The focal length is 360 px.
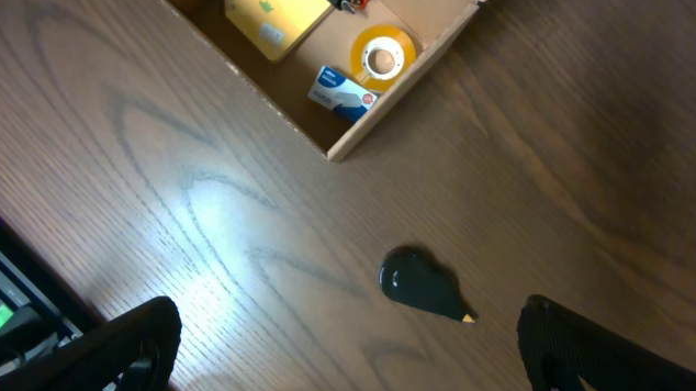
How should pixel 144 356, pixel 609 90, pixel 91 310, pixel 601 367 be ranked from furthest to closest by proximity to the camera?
pixel 91 310 → pixel 609 90 → pixel 144 356 → pixel 601 367

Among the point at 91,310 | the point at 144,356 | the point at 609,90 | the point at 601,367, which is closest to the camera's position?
the point at 601,367

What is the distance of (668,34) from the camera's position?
309mm

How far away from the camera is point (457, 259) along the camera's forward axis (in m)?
0.327

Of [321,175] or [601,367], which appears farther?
[321,175]

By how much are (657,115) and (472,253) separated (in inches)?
7.91

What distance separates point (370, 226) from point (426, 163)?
0.077m

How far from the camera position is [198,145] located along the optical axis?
327 millimetres

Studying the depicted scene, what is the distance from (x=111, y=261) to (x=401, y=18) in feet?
1.149

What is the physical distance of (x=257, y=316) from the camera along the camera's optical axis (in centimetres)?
33.6

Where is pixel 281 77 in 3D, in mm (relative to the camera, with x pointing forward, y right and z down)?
(315, -59, -105)

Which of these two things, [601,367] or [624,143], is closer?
[601,367]

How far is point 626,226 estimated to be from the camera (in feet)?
1.053

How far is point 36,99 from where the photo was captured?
329 millimetres

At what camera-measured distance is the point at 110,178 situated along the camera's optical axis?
33.2 cm

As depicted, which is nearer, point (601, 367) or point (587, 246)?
point (601, 367)

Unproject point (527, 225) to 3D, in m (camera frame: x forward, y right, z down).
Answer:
(0.323, 0.162, 0.027)

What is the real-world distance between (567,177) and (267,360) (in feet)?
1.064

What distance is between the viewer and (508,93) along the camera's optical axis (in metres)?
0.316

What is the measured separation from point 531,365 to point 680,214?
0.343 metres

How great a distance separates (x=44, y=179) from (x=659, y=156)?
567 mm

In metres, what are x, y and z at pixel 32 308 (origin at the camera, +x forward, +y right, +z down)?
(0.323, -0.291, 0.104)

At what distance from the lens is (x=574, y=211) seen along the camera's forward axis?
0.321m
